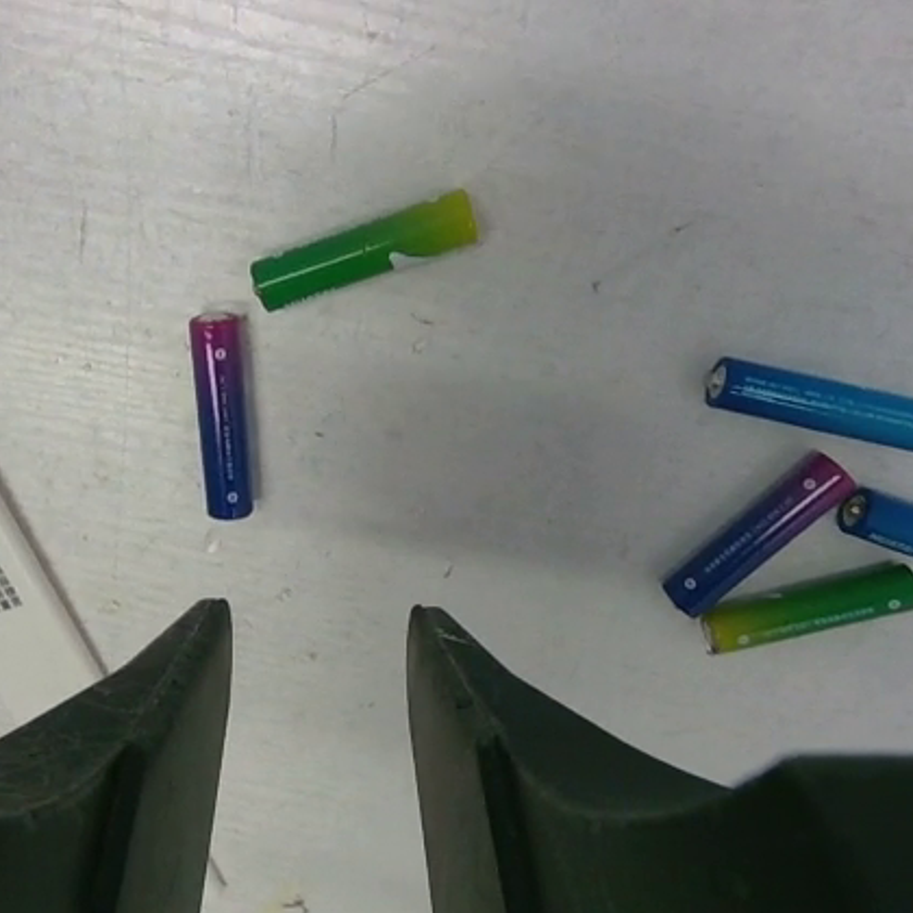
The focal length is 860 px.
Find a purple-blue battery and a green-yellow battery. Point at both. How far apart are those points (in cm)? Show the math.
Purple-blue battery: pixel (220, 414), depth ≈ 17.5 cm
Green-yellow battery: pixel (361, 251), depth ≈ 15.9 cm
Gap across the image ≈ 4.0 cm
Depth gap = 17.5 − 15.9 = 1.6 cm
Straight-line distance = √(gap across the image² + depth gap²) = √(4.0² + 1.6²) = 4.3 cm
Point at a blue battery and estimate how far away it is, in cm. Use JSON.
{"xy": [822, 403], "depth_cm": 16.4}
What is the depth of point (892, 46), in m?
0.146
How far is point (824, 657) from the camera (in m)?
0.196
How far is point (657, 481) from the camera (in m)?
0.182
